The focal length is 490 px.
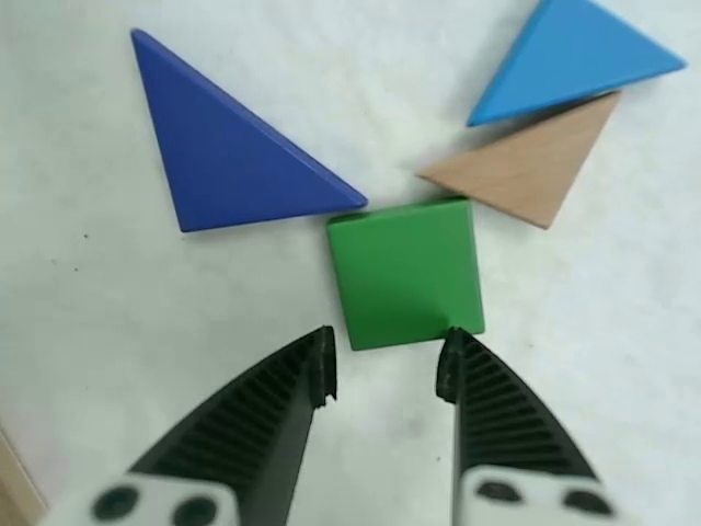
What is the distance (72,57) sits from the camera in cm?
12.1

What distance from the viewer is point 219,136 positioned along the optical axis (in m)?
0.12

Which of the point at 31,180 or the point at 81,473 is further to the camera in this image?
the point at 81,473

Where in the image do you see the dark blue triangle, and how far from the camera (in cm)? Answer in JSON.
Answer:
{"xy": [225, 148], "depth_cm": 11.6}

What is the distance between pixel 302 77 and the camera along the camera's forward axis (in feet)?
0.39

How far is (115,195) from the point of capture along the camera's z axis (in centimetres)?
13.1

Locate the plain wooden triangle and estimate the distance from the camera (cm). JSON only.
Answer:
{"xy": [531, 159], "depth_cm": 11.2}

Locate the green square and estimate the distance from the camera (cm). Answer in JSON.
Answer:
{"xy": [405, 275], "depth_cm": 12.2}

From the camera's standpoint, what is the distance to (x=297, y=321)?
138 millimetres

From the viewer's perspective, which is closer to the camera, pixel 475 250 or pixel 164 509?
pixel 164 509

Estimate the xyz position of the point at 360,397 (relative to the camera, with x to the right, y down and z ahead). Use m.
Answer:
(-0.001, 0.039, 0.144)

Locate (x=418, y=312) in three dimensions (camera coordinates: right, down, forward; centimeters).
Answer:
(1.4, 1.3, 12.5)

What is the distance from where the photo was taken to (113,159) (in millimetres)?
128

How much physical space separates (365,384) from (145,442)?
73mm

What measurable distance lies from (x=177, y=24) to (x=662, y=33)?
11.0 cm

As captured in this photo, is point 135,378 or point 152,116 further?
point 135,378

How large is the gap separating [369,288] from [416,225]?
0.02 meters

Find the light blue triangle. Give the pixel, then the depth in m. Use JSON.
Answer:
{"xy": [575, 56], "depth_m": 0.103}

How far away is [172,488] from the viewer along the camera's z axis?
0.07m

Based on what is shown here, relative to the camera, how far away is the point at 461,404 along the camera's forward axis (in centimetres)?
10.0

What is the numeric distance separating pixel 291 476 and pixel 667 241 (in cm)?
10.5
